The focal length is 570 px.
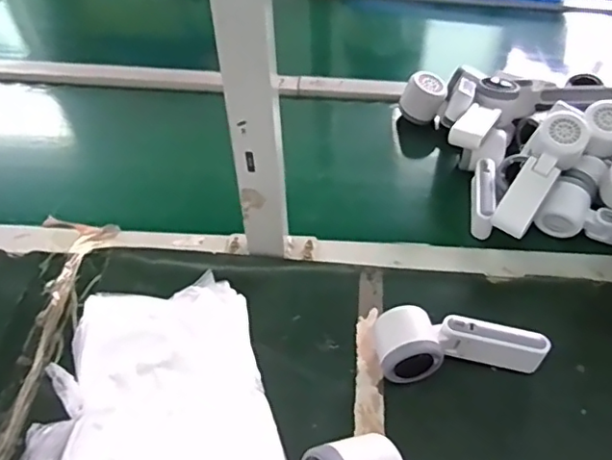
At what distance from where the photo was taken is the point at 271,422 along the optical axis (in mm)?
484

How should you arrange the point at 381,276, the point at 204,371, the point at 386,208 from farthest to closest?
the point at 386,208, the point at 381,276, the point at 204,371

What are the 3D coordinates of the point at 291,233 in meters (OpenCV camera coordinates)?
(-0.016, 0.004, 0.672)

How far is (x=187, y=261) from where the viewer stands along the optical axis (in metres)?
0.62

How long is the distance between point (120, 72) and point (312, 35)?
1.339 feet

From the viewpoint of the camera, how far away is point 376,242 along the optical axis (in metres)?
0.66

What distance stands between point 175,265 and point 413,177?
0.35 meters

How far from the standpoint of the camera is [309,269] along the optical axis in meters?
0.63

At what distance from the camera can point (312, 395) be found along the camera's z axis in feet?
1.72

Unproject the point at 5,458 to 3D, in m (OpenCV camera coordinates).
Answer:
(-0.251, 0.193, 0.499)

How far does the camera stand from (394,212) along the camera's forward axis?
726 millimetres

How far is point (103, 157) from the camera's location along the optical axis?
185.4cm

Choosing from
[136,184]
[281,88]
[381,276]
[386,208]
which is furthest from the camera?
[136,184]

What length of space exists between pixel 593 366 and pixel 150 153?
1.53 metres

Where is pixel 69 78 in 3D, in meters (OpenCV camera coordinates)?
(-0.352, -0.227, 0.918)

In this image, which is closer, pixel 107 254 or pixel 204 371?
pixel 204 371

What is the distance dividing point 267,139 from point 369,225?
0.21m

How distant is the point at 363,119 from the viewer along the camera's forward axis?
0.85 metres

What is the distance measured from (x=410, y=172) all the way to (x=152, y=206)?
124.4cm

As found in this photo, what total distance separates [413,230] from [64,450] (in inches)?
17.36

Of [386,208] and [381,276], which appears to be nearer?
[381,276]

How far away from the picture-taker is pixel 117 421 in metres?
0.47

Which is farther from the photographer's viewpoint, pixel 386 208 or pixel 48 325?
pixel 386 208
